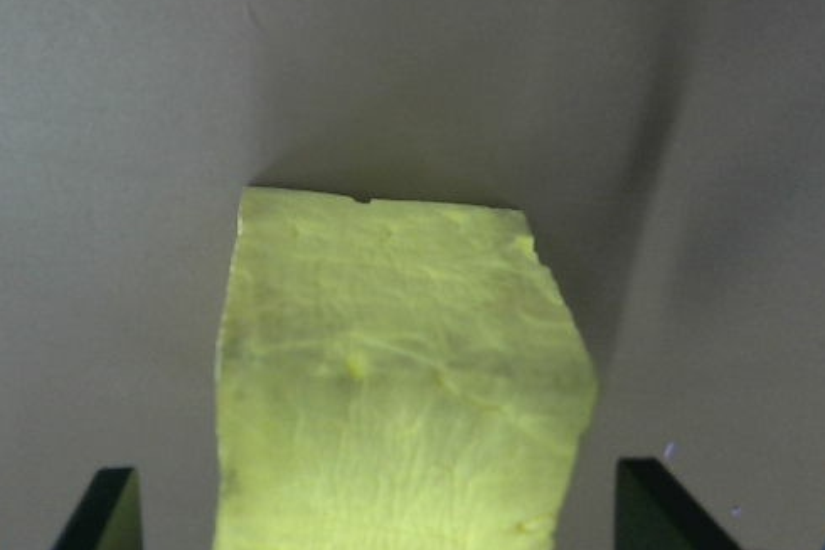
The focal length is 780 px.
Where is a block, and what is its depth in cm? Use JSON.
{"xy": [396, 401], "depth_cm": 12.2}
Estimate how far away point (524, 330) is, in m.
0.132
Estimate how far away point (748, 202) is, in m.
0.170
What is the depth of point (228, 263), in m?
0.181
